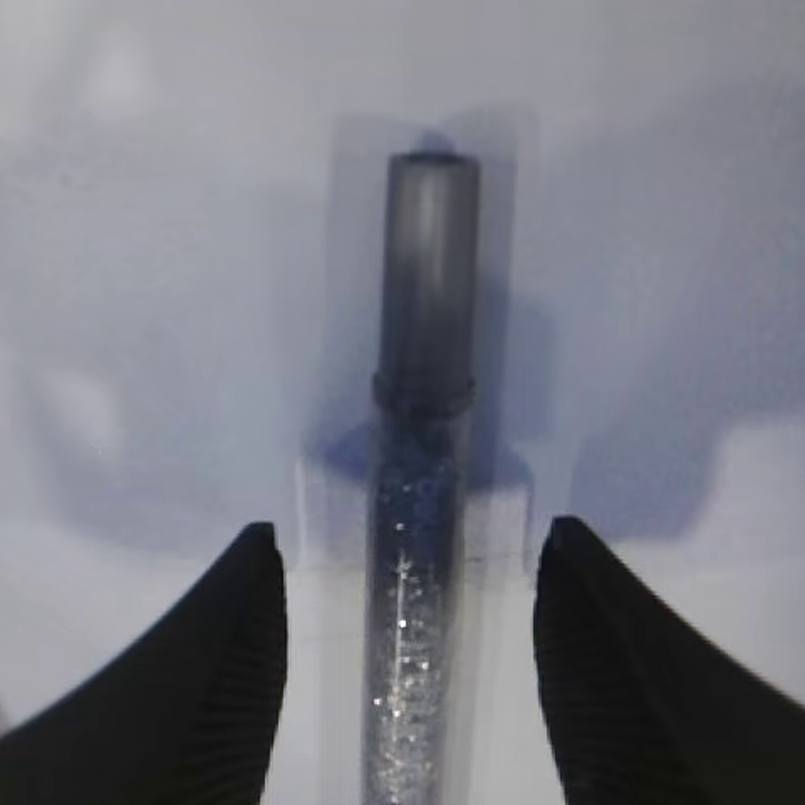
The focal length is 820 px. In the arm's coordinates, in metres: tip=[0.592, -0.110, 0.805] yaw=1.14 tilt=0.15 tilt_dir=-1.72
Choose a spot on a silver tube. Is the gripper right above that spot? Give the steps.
Silver tube: pixel (415, 638)
Going straight down, the gripper lands at: (406, 544)
Gap right in the picture ≈ 0.002 m
Gap up in the picture ≈ -0.012 m
Picture right, in the arm's axes = (cos(yaw), sin(yaw)) = (cos(1.14), sin(1.14)) = (0.418, 0.909)
Picture up, in the arm's axes = (-sin(yaw), cos(yaw)) = (-0.909, 0.418)
Move = gap right × picture right + gap up × picture up = 0.002 × (0.418, 0.909) + (-0.012) × (-0.909, 0.418) = (0.012, -0.003) m
Target = tip + move = (0.592, -0.110) + (0.012, -0.003) = (0.604, -0.113) m
Length of the move = √(0.012² + (-0.003)²) = 0.012 m
Lined up (within 0.02 m)? 0.012 < 0.02, so yes
